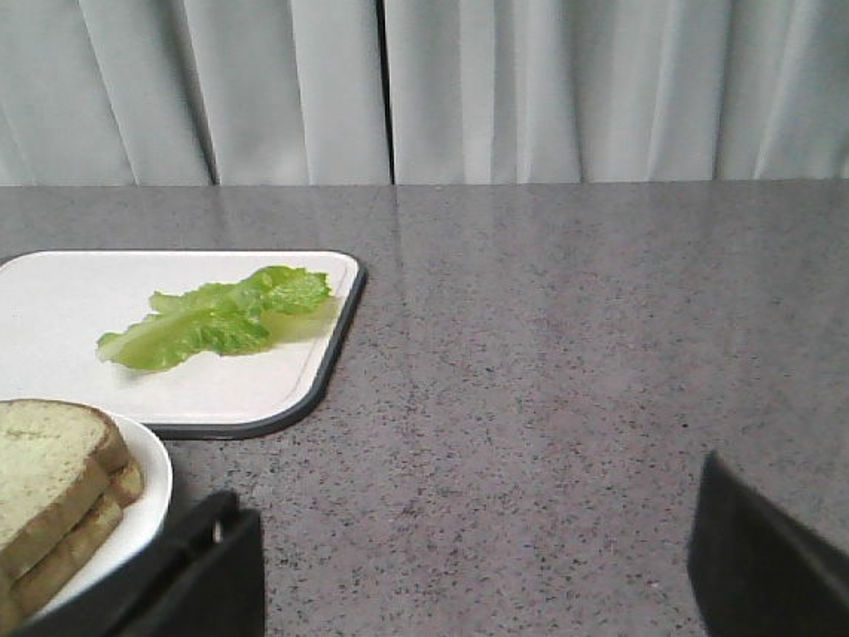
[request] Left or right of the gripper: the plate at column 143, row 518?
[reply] left
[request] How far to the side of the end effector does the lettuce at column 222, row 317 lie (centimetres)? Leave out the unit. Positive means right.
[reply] -16.8
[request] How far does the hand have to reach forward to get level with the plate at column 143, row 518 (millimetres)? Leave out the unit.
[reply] 209
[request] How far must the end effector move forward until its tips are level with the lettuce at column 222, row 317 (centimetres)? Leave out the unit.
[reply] 37.9
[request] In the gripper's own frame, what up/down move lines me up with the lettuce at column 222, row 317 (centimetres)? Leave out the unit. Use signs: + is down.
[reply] 9.4
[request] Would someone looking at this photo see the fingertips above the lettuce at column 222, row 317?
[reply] no
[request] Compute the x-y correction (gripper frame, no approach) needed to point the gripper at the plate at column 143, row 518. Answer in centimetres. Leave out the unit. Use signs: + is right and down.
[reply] [-15.9, 14.0]
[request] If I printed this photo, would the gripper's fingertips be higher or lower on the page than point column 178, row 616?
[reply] higher
